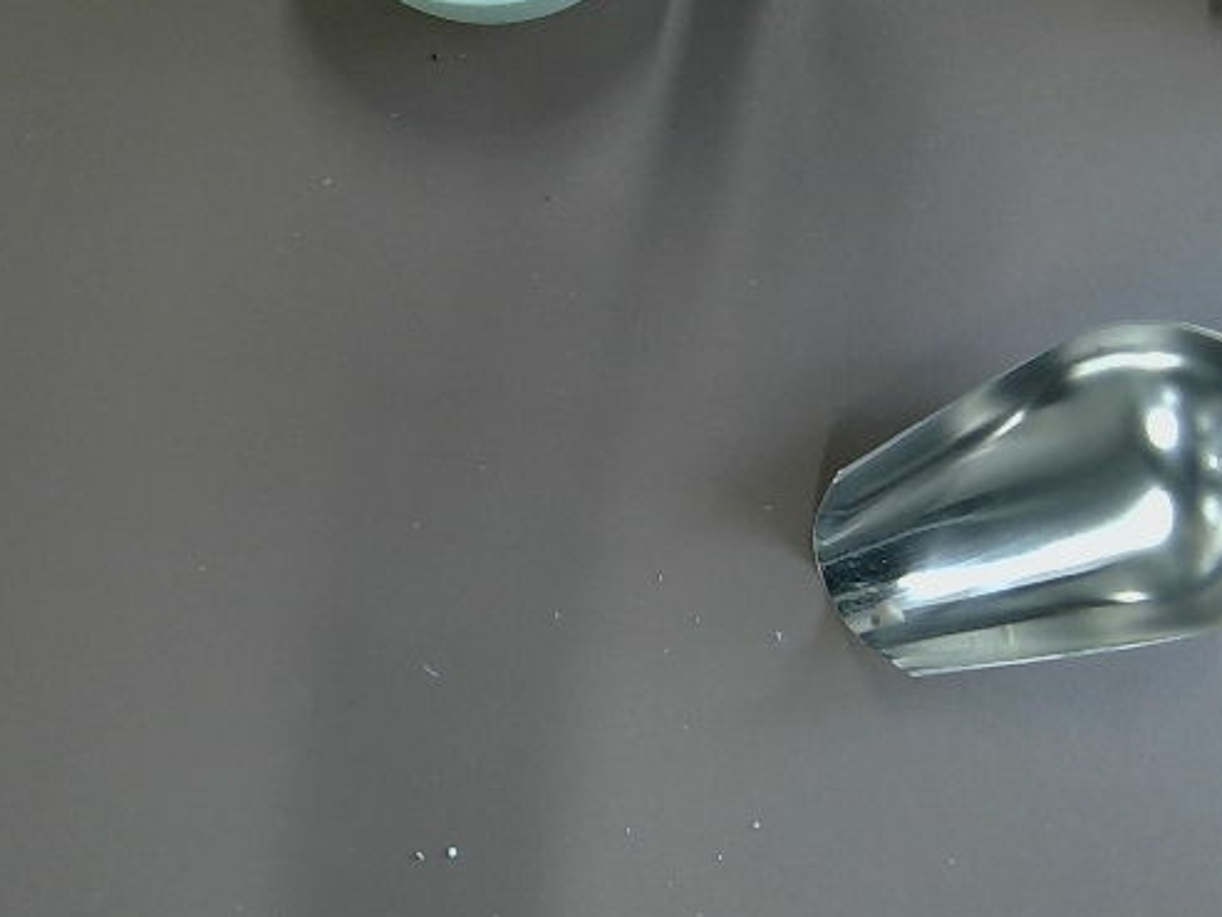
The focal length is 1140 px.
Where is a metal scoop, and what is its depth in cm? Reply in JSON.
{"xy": [1111, 499], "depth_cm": 35.7}
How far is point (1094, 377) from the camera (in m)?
0.36
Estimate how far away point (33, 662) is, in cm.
39.7
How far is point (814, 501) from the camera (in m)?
0.39
